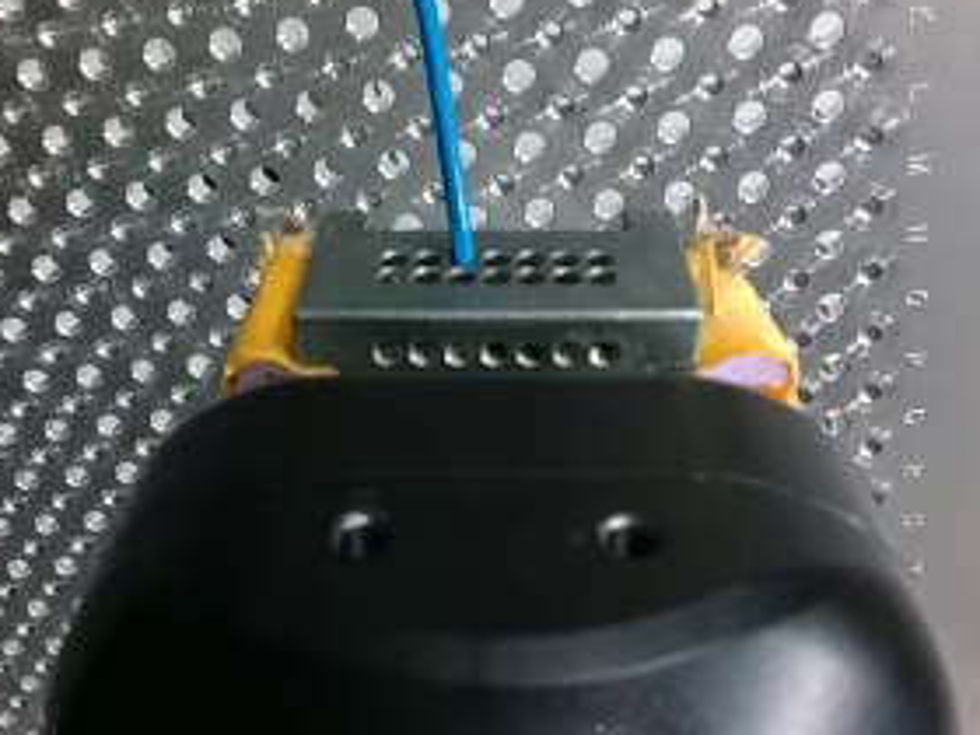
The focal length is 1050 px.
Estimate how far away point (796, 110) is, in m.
0.28
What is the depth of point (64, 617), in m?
0.41
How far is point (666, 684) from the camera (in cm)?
7.0
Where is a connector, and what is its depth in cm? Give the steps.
Location: (495, 288)
Opposite edges: (302, 292), (694, 292)
Size in the image = 694 - 302 = 392 px
Physical size ≈ 4.3 cm
Depth = focal length * physical size / size in the image = 1050 * 4.3 / 392 = 11.5 cm
